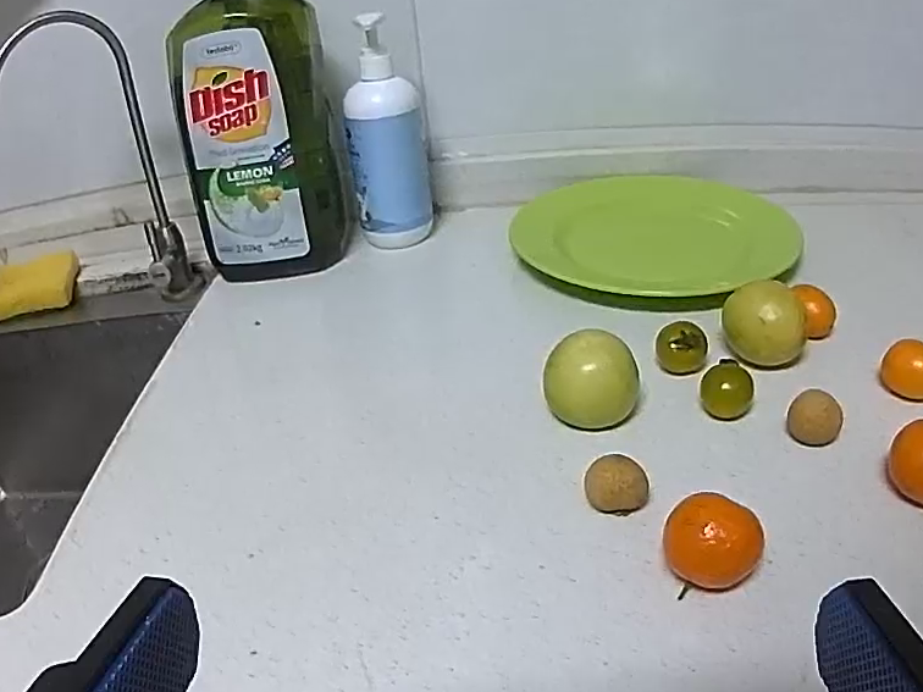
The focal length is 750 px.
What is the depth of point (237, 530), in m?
0.34
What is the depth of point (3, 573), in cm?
59.7
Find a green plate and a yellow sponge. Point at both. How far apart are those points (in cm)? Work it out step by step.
Green plate: at (620, 233), depth ≈ 58.0 cm
Yellow sponge: at (43, 283), depth ≈ 59.8 cm
Difference in the image plane ≈ 52.0 cm
Depth difference = 59.8 − 58.0 = 1.8 cm
Total distance = √(difference in the image plane² + depth difference²) = √(52.0² + 1.8²) = 52.0 cm
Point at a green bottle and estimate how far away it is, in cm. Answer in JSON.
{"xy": [254, 112], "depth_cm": 49.5}
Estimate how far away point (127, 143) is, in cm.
62.4
